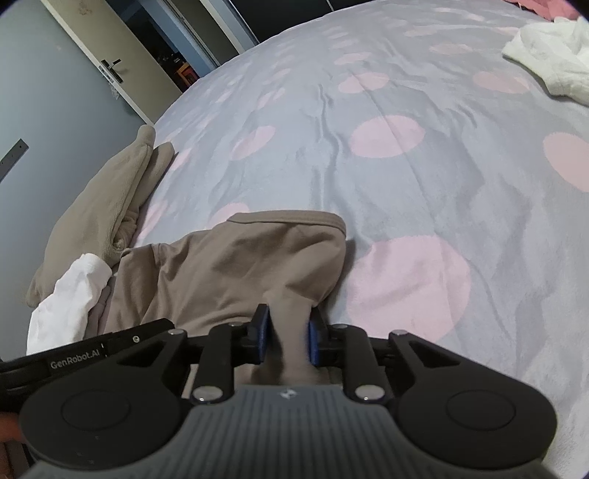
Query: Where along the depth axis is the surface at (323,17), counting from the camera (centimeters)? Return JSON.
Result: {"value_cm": 94.4}
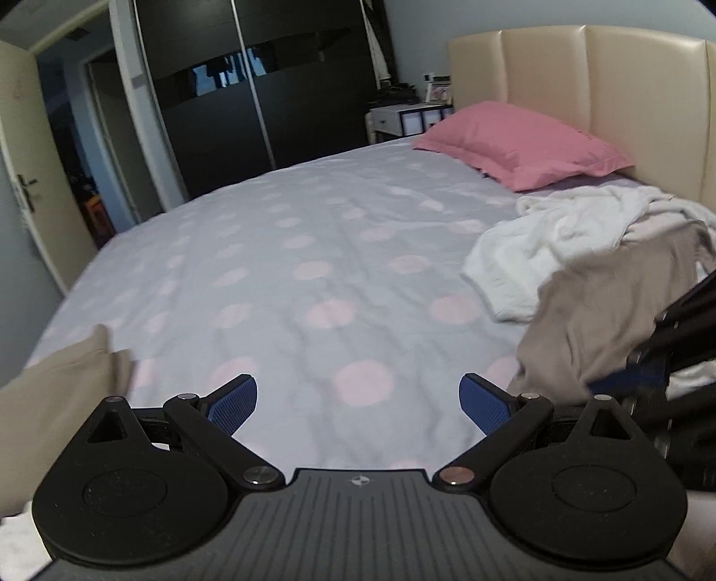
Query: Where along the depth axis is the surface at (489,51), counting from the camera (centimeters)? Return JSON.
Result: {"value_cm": 111.3}
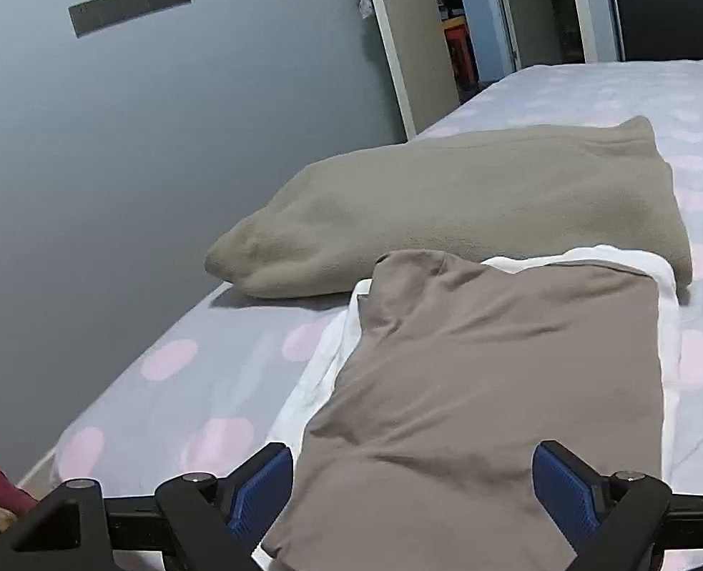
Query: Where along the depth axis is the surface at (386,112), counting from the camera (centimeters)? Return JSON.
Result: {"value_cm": 229.6}
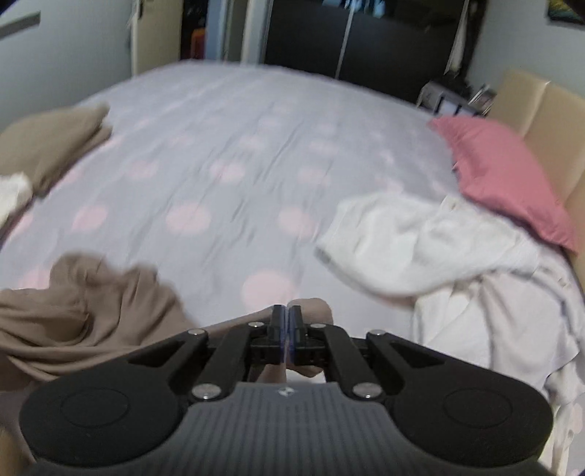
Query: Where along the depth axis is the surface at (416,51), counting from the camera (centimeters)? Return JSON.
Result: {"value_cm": 163.1}
